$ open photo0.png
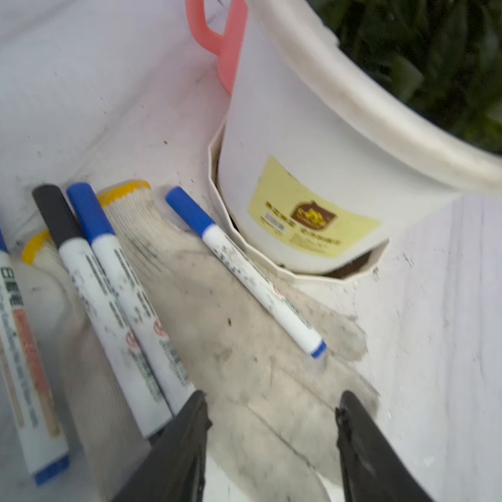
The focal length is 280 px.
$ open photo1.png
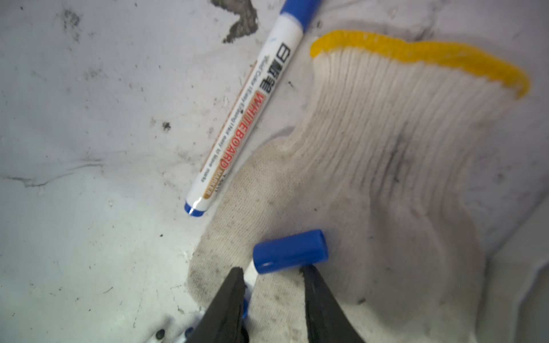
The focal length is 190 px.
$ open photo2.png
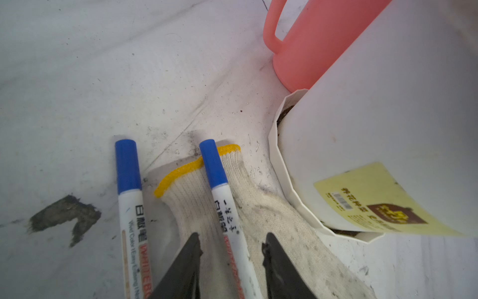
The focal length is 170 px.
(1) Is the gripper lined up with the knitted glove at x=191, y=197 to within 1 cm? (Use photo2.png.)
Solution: No.
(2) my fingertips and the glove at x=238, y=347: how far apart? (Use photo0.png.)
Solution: Roughly 8.0 cm.
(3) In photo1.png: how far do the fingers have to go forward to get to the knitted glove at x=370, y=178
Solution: Roughly 1.1 cm.
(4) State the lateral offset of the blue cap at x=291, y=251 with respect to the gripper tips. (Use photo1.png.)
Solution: Right 1.0 cm.
